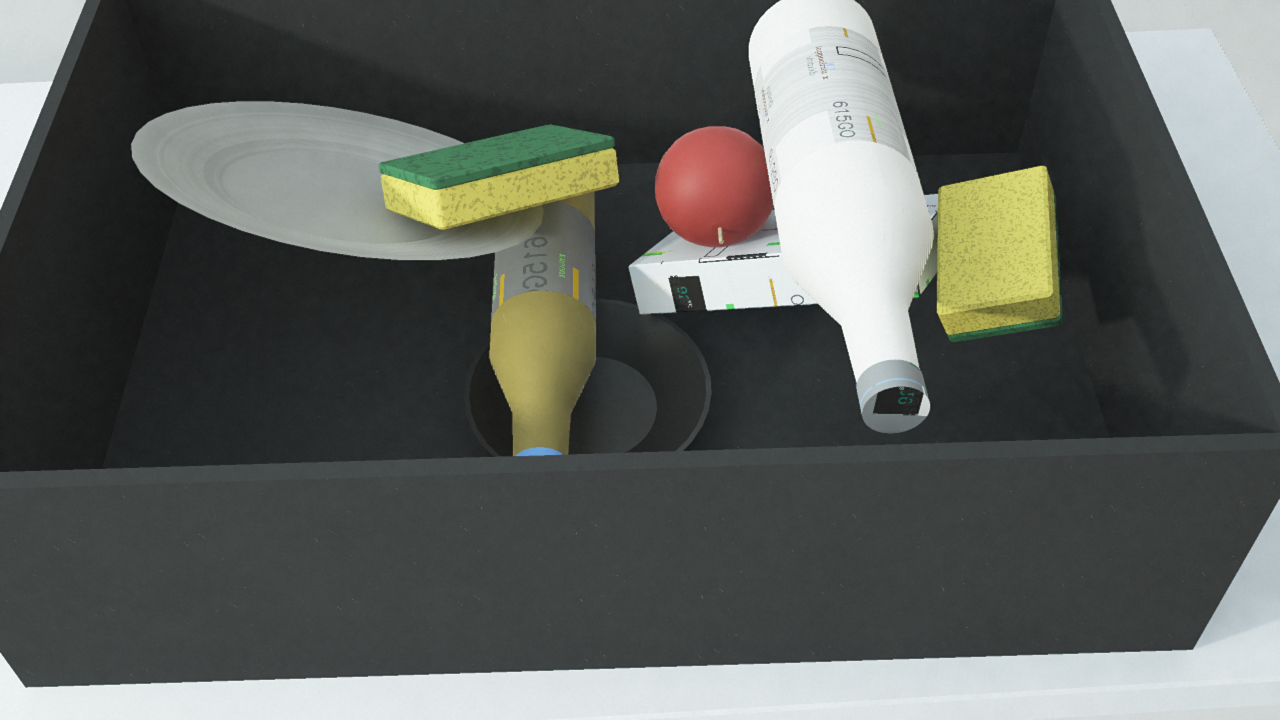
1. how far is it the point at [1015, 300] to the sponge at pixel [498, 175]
0.278 m.
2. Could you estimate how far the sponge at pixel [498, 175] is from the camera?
0.731 m.
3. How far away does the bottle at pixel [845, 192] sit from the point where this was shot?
0.665 m.
